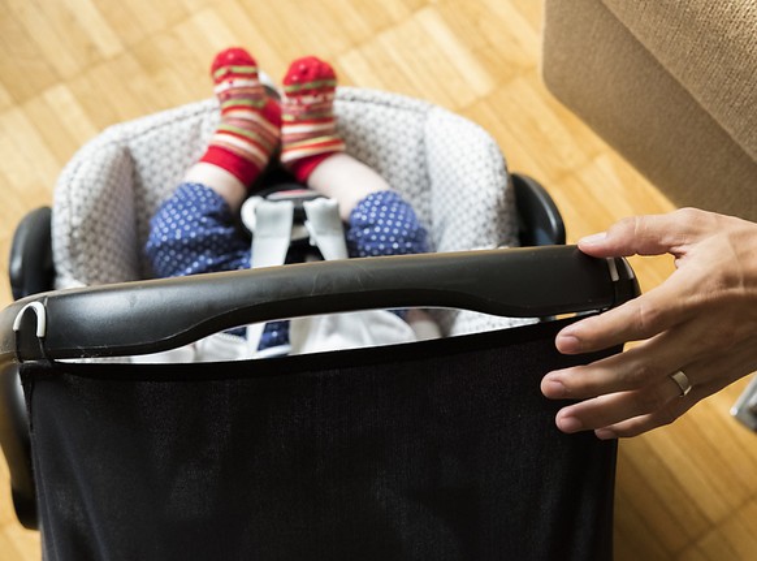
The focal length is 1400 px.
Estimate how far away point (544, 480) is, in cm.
89.0
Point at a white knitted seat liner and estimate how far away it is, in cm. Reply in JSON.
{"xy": [368, 130], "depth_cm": 117.1}
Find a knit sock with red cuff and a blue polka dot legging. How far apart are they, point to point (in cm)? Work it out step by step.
Knit sock with red cuff: at (242, 117), depth ≈ 115.5 cm
Blue polka dot legging: at (224, 246), depth ≈ 110.4 cm
Difference across the image ≈ 10.8 cm
Depth difference = 115.5 − 110.4 = 5.1 cm
Total distance = √(difference across the image² + depth difference²) = √(10.8² + 5.1²) = 11.9 cm
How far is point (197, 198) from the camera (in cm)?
110.6
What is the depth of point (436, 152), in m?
1.137
